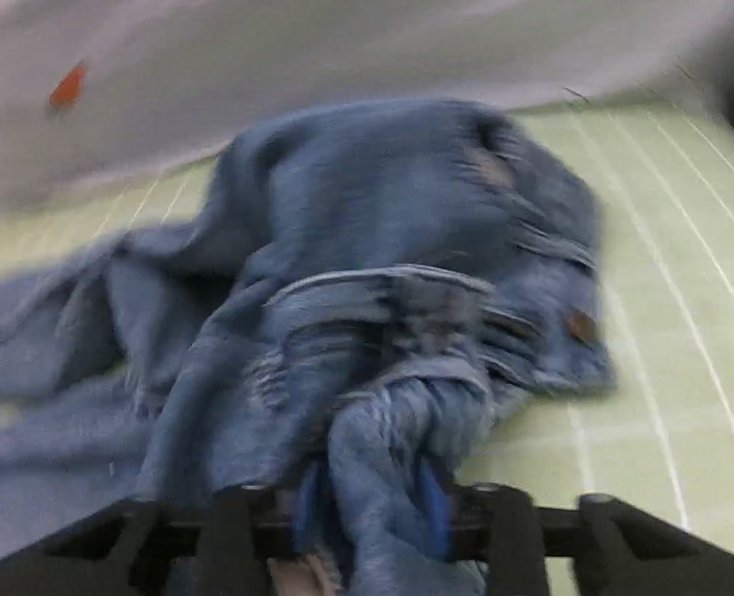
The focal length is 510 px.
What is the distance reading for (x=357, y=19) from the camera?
0.340 meters

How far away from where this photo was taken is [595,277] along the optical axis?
23.1cm

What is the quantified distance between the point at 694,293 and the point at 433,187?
0.463 feet

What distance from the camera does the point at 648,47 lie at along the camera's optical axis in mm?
324

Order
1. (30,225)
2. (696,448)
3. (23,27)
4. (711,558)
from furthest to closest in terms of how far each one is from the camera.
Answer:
(30,225), (23,27), (696,448), (711,558)

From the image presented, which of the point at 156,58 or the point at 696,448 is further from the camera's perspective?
the point at 156,58

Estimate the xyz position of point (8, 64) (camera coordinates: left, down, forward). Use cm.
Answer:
(32.4, -22.0, 34.0)

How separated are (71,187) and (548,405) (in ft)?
1.577

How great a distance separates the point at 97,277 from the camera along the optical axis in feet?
0.813

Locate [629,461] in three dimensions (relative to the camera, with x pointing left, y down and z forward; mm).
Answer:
(-99, 60, 165)

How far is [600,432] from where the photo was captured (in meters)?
0.176

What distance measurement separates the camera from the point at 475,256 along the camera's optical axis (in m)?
0.210

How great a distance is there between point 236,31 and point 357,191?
235mm

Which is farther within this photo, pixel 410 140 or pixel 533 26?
pixel 533 26

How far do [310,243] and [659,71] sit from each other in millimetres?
345

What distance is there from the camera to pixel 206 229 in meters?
0.238

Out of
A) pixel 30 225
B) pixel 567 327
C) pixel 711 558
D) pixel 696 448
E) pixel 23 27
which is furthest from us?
pixel 30 225

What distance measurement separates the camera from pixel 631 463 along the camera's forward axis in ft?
0.540

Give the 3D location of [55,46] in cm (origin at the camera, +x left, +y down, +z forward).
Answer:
(26.6, -22.2, 33.7)

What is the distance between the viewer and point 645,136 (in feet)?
1.062

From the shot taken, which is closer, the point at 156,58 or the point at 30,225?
the point at 156,58

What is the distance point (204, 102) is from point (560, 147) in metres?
0.288

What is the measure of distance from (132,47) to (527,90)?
1.062ft
